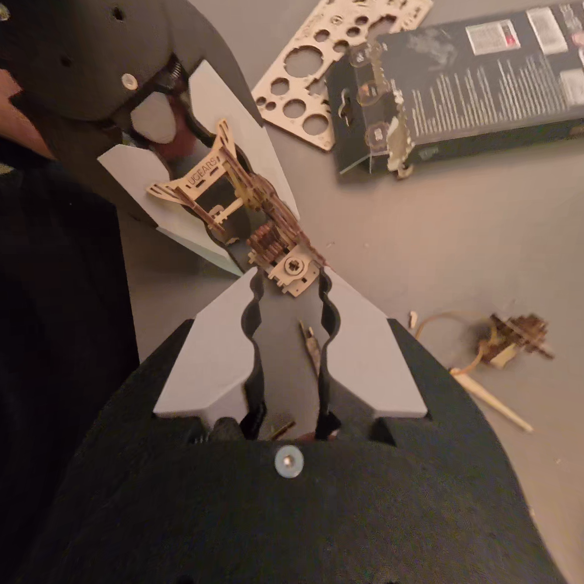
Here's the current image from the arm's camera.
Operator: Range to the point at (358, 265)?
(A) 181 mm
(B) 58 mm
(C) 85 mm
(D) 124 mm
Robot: A
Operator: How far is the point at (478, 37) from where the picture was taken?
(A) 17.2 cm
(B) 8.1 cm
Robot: A
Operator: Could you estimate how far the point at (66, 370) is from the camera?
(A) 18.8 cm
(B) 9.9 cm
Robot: A
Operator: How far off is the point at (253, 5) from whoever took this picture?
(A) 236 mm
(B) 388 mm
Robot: A
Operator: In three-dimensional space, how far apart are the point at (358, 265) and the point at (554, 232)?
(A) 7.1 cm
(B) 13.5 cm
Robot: B
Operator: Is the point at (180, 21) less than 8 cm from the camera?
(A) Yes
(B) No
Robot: B
